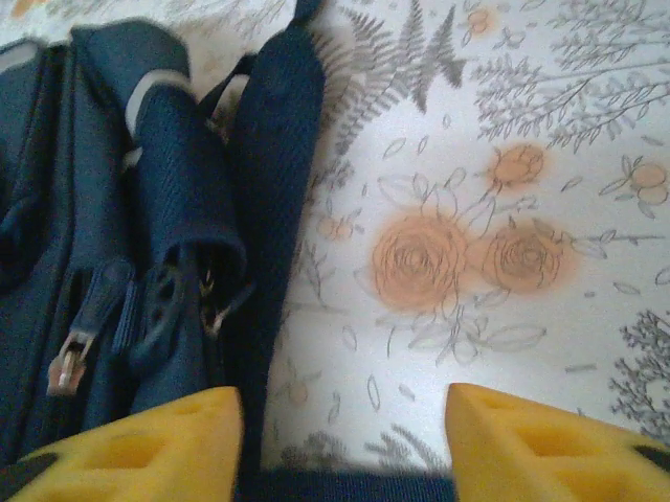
The 3D distance between the strap @ (x=274, y=157) and the point at (x=306, y=202) comes to 2.8 cm.
The distance from the camera to the strap @ (x=274, y=157) is 19.2 cm.
In camera coordinates, the point at (x=364, y=335) has a depth of 17.4 cm.
Of the point at (x=265, y=135) and the point at (x=224, y=45), the camera is farther from the point at (x=224, y=45).
The distance from the point at (x=535, y=323) to the point at (x=398, y=297) is 5.3 cm.
The point at (x=224, y=45) and the point at (x=364, y=335) sit about 21.6 cm from each other.
The scene depth at the point at (x=306, y=202) is 20.8 cm.
